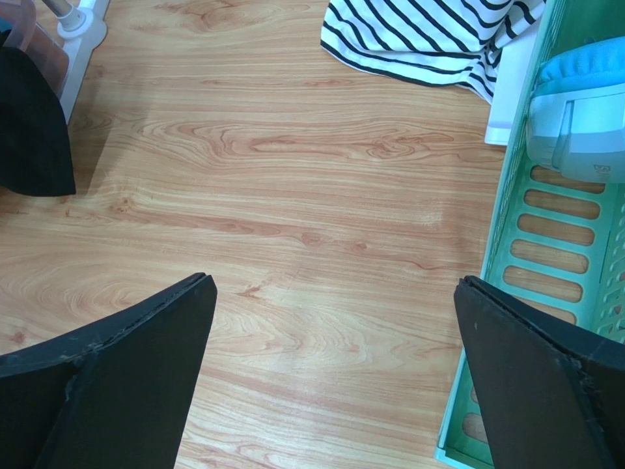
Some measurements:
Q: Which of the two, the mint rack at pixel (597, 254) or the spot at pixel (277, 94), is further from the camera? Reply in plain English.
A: the spot at pixel (277, 94)
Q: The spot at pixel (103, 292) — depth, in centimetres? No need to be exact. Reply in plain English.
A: I'd say 44 centimetres.
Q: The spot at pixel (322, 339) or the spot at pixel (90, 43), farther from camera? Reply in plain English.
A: The spot at pixel (90, 43) is farther.
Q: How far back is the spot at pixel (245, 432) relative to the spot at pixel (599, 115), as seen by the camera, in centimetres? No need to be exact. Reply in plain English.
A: 18 centimetres more distance.
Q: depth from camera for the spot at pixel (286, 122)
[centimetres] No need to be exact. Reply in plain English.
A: That's 45 centimetres.
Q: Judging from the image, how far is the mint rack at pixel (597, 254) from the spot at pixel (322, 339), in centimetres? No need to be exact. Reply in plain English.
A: 23 centimetres
